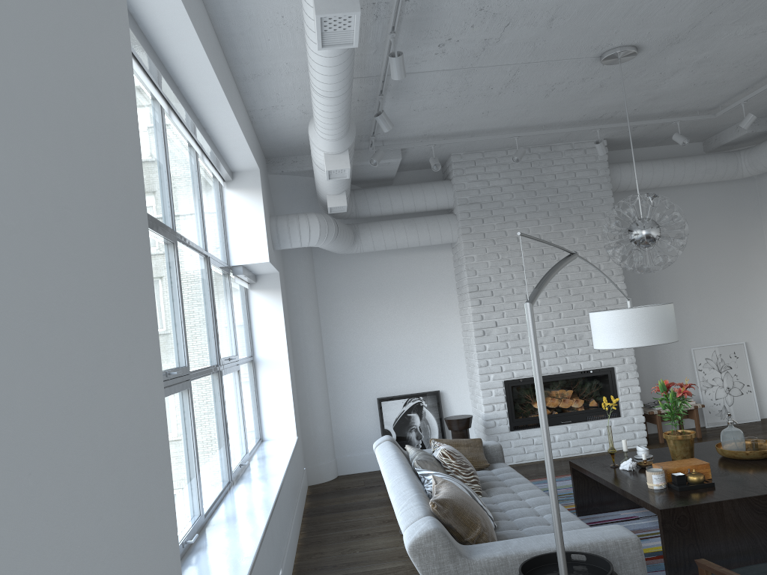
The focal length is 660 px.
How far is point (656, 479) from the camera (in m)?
3.83
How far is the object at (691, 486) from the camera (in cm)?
381.6
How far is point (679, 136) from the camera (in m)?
6.28
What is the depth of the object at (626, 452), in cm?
451.4
